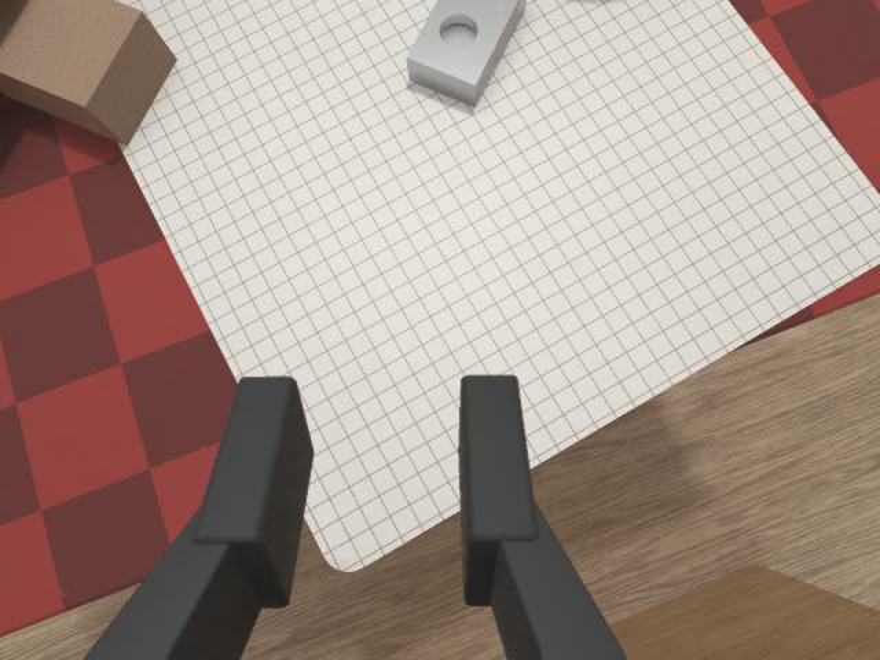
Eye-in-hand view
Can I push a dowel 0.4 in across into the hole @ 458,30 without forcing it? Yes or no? yes
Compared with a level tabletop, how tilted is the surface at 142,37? about 90°
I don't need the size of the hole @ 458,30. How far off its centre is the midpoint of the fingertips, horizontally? about 7.4 in
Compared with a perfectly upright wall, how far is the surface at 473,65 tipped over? about 90°
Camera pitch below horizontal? about 79°
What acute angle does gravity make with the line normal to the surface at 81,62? about 0°
